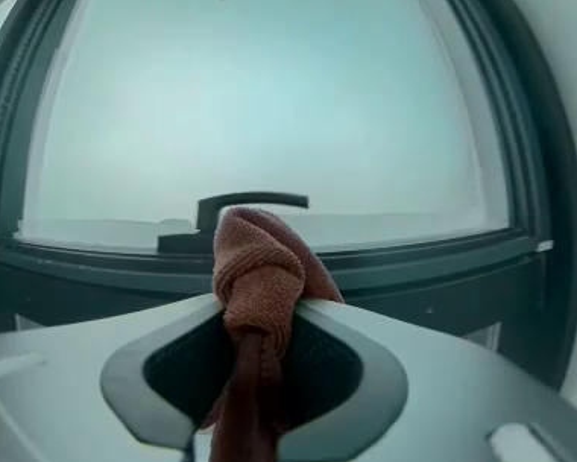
Along the camera's viewing axis, the point at [104, 262] is 20.9 cm out.
The camera is separated from the cloth at [257, 268] by 9.1 cm.
Given the point at [451, 327] and the point at [295, 34], the farther one from the lens is the point at [295, 34].
